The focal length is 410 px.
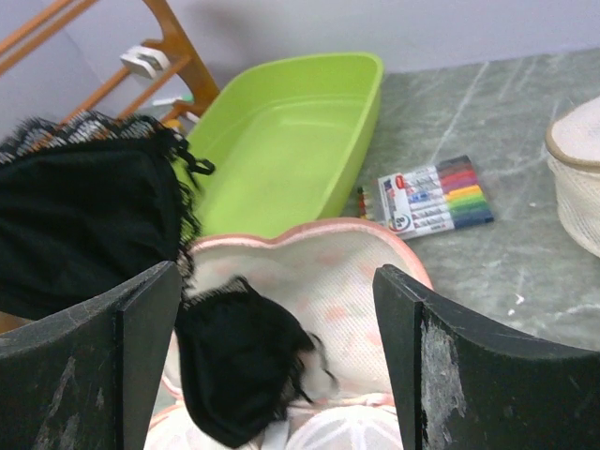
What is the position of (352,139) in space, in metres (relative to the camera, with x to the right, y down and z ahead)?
(0.062, -0.101, 0.483)

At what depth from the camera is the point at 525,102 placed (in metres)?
0.530

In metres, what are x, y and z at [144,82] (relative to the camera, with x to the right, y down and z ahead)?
(-0.241, -0.222, 0.623)

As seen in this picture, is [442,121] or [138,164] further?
[442,121]

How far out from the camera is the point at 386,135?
586mm

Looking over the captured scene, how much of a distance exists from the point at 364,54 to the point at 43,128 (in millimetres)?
454

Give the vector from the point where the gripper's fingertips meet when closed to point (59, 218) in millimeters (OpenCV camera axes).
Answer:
(-137, -22, 94)

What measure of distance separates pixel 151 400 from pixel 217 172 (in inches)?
22.06

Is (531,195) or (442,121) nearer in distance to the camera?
(531,195)

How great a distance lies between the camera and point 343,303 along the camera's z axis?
406mm

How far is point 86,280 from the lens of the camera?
9.62 inches

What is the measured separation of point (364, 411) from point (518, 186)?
0.298m

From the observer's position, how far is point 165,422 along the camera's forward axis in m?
0.411

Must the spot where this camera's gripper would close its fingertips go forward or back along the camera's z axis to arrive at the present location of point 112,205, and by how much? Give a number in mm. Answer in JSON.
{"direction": "forward", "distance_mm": 108}

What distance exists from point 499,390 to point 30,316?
0.840ft

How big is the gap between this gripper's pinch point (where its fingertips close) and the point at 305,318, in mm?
279

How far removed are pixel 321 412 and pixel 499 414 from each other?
1.147 feet

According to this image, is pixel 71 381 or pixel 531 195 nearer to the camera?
pixel 71 381

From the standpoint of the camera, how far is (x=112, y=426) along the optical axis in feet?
0.306

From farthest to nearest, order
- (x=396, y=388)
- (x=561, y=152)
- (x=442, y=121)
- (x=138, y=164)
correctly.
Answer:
(x=442, y=121)
(x=561, y=152)
(x=138, y=164)
(x=396, y=388)

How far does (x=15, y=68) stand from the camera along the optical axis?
0.763 meters

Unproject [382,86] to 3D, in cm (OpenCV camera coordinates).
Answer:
(13.2, -22.4, 65.9)

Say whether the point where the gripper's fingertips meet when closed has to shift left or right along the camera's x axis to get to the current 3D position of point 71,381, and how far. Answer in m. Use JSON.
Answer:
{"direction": "left", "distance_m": 0.035}

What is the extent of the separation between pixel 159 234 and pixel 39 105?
28.96 inches

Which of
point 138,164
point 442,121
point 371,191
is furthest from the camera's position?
point 442,121

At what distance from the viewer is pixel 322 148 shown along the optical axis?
24.08 inches

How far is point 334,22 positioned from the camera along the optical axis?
0.637m
